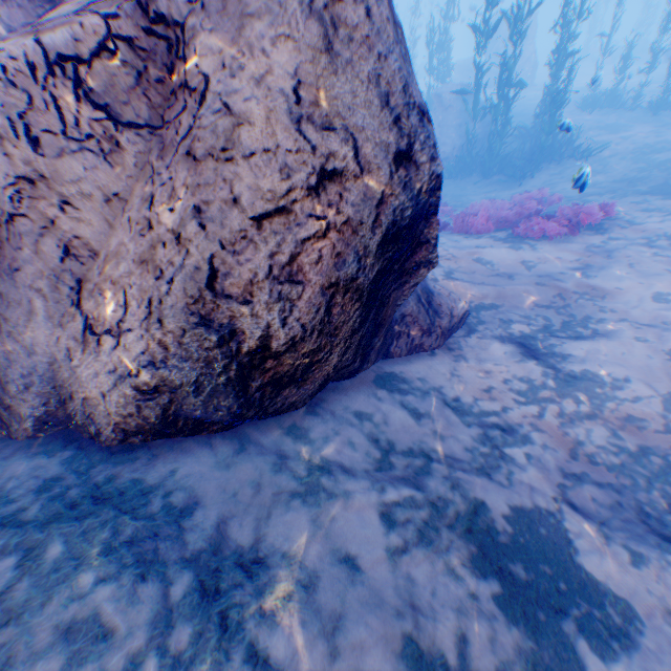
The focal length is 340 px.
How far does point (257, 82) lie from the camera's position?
209cm

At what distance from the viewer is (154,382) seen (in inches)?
93.5

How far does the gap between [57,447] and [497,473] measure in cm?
396

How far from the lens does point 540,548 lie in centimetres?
283

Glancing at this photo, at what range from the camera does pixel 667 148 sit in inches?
471

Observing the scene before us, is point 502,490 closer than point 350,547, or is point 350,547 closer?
point 350,547

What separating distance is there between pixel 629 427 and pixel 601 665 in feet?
8.97

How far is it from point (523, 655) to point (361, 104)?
3.76m

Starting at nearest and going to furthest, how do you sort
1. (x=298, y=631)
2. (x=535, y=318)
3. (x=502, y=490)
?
(x=298, y=631), (x=502, y=490), (x=535, y=318)

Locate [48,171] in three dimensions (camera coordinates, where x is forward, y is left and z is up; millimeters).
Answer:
(2346, 2005, 1147)

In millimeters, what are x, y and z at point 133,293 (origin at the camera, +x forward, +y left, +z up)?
(2332, 1403, 295)

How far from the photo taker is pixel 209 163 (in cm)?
216

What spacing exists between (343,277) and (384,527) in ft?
6.32

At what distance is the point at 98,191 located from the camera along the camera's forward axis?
2449 mm

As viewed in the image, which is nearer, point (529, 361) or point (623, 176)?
point (529, 361)

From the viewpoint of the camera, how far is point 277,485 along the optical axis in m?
2.59

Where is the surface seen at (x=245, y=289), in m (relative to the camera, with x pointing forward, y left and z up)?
(2.24, 0.60, 0.30)

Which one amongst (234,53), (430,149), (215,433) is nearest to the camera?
(234,53)

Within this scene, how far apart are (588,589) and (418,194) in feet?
11.2

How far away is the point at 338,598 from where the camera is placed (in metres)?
2.14

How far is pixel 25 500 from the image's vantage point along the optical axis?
2369 mm

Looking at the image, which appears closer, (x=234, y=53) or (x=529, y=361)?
(x=234, y=53)

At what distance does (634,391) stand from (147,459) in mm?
5718
